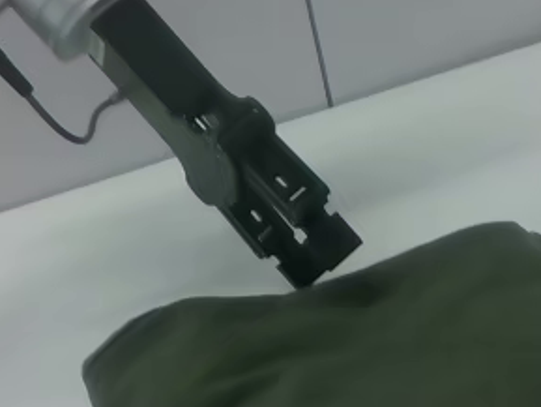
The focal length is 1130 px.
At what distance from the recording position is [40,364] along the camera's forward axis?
22.78 inches

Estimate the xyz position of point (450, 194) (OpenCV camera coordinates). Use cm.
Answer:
(10.3, -0.5, 64.9)

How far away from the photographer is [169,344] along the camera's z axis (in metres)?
0.53

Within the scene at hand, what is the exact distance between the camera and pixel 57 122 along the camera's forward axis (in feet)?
2.62

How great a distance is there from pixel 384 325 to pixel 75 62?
1.228ft

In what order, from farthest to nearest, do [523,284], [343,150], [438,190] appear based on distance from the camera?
[343,150] → [438,190] → [523,284]

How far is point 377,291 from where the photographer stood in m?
0.54

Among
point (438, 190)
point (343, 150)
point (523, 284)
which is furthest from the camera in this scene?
point (343, 150)

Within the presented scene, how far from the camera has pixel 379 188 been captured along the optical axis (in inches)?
26.82

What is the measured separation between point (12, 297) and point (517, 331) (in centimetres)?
32.3

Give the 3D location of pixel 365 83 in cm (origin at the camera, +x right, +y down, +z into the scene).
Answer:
(7.2, -9.0, 85.6)

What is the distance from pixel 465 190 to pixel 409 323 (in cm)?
16.7

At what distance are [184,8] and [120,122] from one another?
0.301 feet

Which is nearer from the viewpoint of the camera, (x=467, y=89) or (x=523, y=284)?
(x=523, y=284)

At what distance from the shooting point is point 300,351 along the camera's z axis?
1.646ft

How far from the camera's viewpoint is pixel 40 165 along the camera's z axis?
0.81 m

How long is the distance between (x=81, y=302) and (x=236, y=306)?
12.1cm

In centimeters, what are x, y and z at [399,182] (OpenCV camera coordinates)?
(7.8, -1.2, 68.3)

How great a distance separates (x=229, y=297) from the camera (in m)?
0.57

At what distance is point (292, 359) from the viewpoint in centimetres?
49.3

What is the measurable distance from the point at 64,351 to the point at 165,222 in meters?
0.15

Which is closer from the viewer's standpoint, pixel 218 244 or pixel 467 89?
pixel 218 244

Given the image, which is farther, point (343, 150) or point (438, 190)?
point (343, 150)
